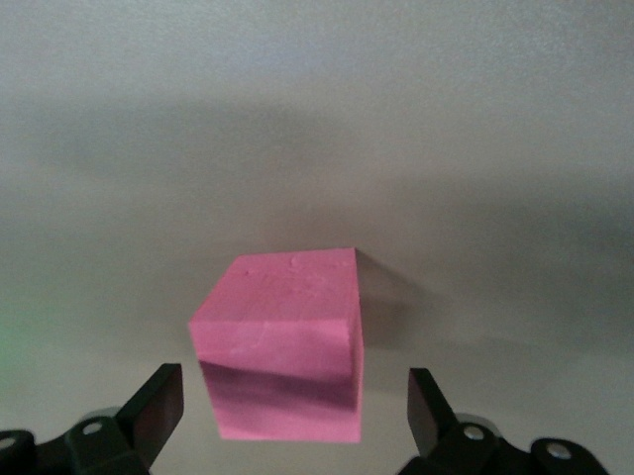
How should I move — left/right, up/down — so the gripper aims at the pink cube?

Just 0.2 centimetres left and 3.1 centimetres up.

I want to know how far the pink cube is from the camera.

It's about 13.1 centimetres away.

